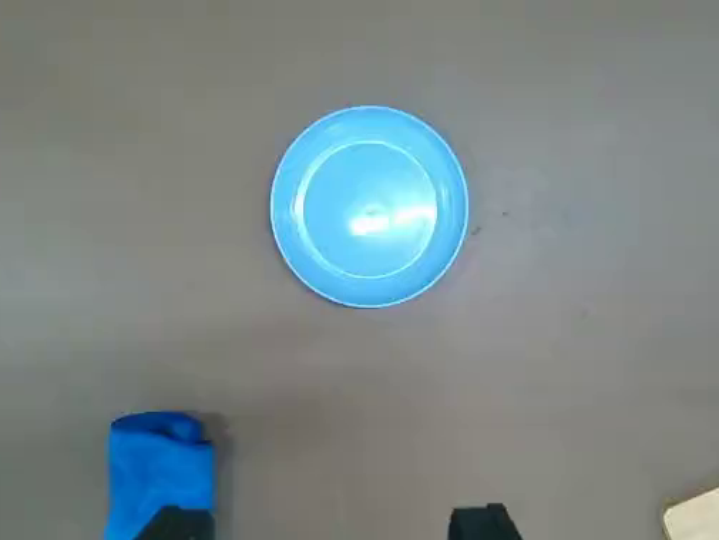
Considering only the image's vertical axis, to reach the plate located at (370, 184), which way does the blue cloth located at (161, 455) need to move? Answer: up
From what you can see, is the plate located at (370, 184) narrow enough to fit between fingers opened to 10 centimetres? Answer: no
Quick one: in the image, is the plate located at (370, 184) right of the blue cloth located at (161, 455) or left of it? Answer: right
